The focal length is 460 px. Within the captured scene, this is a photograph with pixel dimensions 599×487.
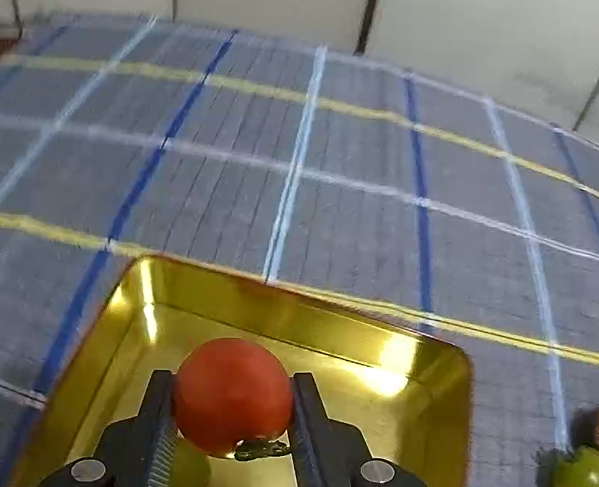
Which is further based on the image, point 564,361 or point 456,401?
point 564,361

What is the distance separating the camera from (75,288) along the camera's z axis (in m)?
0.248

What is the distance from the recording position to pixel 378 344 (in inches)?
9.04

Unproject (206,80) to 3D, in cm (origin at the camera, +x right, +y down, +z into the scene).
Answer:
(-8.6, -16.0, 41.6)

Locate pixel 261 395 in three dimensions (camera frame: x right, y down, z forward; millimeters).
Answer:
(-8, 34, 98)

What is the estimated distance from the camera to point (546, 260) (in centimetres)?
34.4

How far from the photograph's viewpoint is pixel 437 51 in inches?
31.54

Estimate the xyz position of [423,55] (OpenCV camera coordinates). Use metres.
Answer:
(0.252, -0.365, 0.815)

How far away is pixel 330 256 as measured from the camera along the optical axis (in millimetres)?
301

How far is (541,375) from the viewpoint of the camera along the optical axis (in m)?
0.271

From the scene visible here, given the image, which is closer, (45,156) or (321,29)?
(45,156)

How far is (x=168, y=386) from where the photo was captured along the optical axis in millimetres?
104

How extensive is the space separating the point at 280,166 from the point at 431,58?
0.621 m

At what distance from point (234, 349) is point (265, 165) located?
10.01 inches

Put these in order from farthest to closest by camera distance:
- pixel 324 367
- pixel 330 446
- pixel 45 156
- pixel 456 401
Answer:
pixel 45 156 > pixel 324 367 > pixel 456 401 > pixel 330 446

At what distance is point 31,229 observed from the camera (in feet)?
0.879

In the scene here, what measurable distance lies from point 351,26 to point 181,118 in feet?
1.902

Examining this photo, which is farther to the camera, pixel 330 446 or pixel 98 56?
pixel 98 56

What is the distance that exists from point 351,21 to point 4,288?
0.785 metres

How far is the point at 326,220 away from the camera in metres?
0.321

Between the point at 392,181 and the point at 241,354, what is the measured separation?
28.5 centimetres

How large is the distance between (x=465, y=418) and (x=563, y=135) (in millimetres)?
467

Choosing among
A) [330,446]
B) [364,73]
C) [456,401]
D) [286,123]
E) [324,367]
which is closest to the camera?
[330,446]
